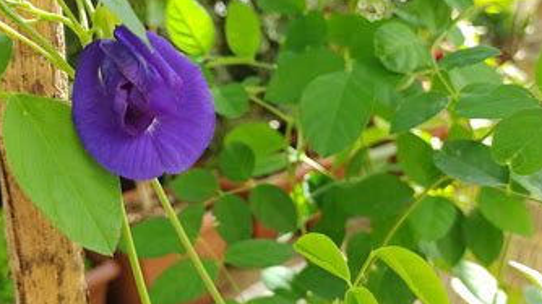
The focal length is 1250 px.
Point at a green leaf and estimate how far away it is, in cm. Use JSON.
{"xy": [60, 173], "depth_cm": 34.3}
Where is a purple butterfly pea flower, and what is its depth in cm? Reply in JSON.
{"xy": [141, 106], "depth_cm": 36.3}
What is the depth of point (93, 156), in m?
0.351
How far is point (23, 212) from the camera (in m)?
0.412
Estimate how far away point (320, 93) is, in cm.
48.4
